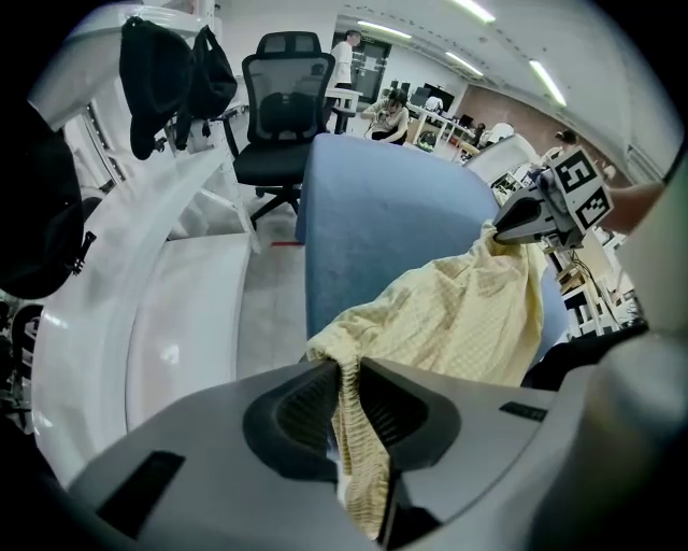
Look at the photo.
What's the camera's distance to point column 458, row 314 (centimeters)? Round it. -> 14 cm
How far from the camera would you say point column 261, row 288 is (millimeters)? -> 809 mm
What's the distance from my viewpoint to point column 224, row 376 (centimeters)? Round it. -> 45 cm
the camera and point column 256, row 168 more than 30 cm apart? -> yes
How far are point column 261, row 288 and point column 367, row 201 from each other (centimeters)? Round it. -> 77 cm
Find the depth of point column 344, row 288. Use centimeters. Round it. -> 16 cm
